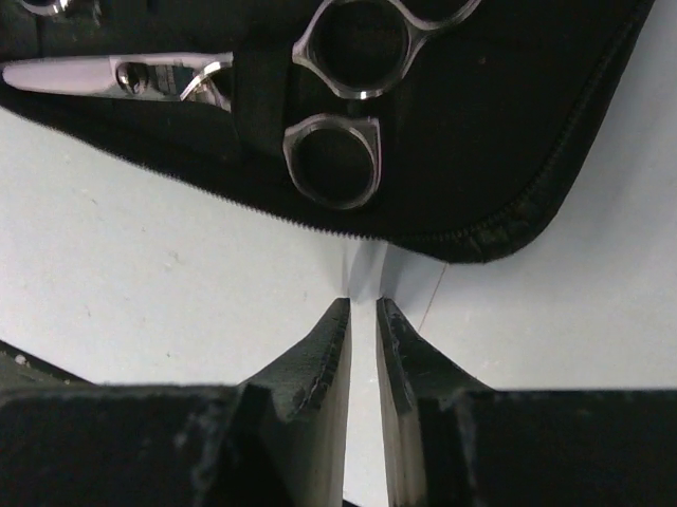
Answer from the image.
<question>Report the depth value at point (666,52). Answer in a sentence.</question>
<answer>Looking through the camera, point (666,52) is about 9.1 cm away.</answer>
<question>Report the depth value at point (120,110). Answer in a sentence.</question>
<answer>Looking through the camera, point (120,110) is about 14.2 cm away.</answer>
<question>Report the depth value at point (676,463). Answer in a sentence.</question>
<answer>Looking through the camera, point (676,463) is about 3.0 cm away.</answer>
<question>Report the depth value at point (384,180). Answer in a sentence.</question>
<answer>Looking through the camera, point (384,180) is about 11.9 cm away.</answer>
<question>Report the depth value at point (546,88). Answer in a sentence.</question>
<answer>Looking through the camera, point (546,88) is about 9.8 cm away.</answer>
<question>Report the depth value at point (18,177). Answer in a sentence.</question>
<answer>Looking through the camera, point (18,177) is about 19.1 cm away.</answer>
